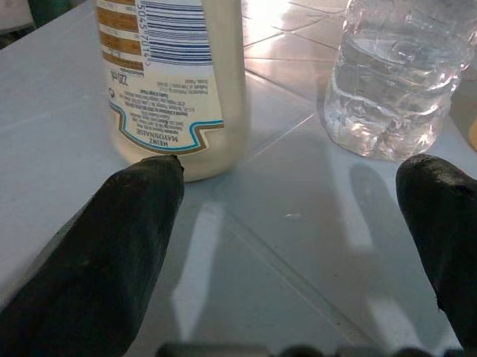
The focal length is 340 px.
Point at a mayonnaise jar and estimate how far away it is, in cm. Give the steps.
Pixel: (169, 59)
Edge pixels: (104, 68), (243, 66)
Apparent span = √((243 − 104)² + (68 − 66)²) = 139 px
Physical span ≈ 4.9 cm
Depth = focal length × physical span / apparent span = 340 × 4.9 / 139 = 12.0 cm
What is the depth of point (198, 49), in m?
0.108
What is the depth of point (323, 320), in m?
0.102
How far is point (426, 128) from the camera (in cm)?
15.6
